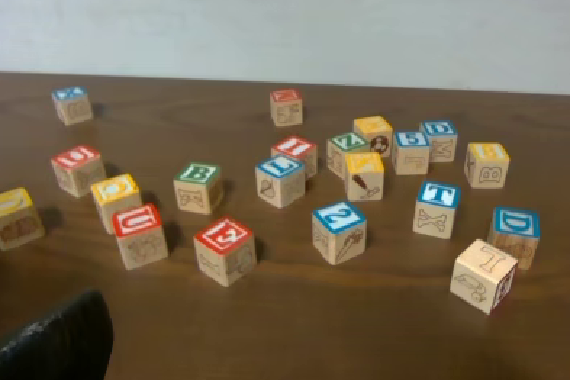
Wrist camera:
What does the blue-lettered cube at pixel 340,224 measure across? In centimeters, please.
4.1 centimeters

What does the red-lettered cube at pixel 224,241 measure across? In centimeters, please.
4.3 centimeters

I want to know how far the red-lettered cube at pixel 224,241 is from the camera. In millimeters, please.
314 millimeters

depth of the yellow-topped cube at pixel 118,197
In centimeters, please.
35.2 centimeters

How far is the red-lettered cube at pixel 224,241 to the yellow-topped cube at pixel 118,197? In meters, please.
0.100 meters

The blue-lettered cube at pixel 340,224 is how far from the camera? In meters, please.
0.331 meters

